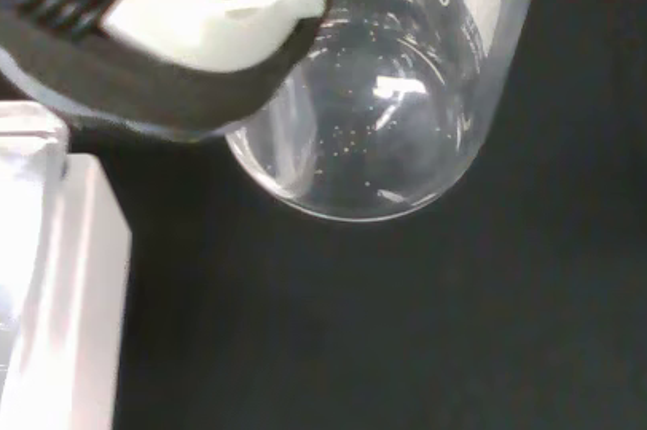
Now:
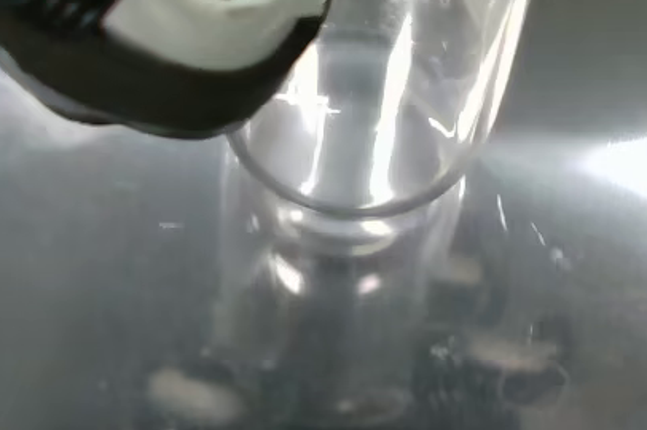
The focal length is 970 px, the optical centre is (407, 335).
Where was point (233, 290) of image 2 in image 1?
out of view
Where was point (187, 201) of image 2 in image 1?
out of view
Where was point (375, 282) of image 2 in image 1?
out of view
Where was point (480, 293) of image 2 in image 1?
out of view
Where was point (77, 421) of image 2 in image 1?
out of view
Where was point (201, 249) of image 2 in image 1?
out of view
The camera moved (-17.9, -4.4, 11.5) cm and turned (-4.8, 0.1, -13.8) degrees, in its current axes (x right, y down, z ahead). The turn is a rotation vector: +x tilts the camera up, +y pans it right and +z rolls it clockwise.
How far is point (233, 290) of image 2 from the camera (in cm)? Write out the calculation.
Match in image 1: out of view, so can't triangulate
Estimated depth ≈ 17.4 cm
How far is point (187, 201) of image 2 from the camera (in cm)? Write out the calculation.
Match in image 1: out of view, so can't triangulate
Estimated depth ≈ 18.0 cm
